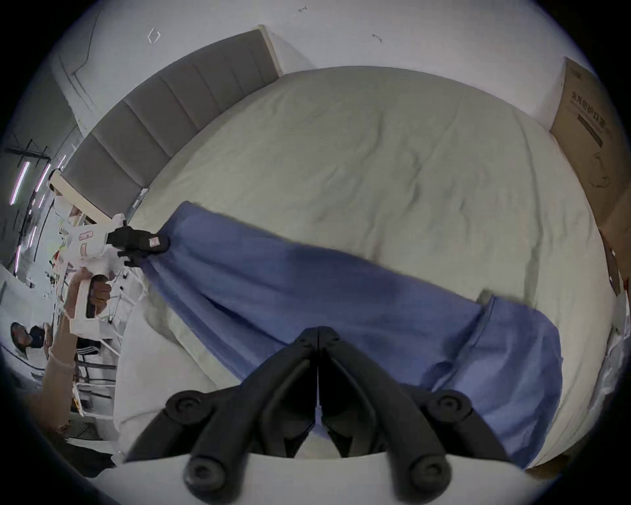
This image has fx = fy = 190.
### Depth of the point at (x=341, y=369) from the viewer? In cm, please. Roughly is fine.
7 centimetres.

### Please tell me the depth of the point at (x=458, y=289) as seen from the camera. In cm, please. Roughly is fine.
15 centimetres.

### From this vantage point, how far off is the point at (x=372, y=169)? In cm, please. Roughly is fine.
24 centimetres.

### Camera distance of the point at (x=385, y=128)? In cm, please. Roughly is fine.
28 centimetres.

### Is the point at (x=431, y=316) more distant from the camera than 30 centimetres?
No.

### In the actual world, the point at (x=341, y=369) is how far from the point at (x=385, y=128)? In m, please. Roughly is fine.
0.38 metres.

